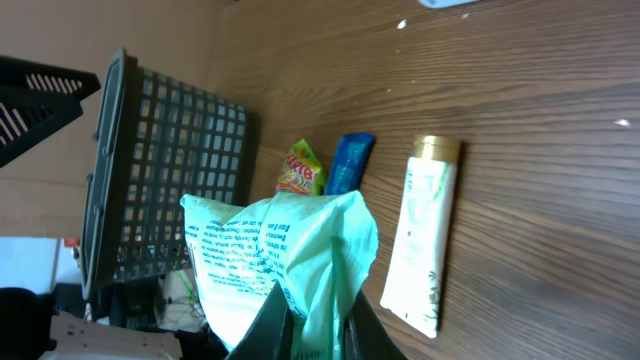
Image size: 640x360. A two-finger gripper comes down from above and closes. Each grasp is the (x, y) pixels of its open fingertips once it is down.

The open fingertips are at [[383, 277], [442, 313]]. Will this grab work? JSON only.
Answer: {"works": false, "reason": "off_balance"}

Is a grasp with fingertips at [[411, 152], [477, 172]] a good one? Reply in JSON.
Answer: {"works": false, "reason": "off_balance"}

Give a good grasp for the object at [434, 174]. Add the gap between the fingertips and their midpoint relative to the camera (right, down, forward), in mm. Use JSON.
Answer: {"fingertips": [[399, 207], [463, 230]], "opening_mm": 83, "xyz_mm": [124, 44, 360]}

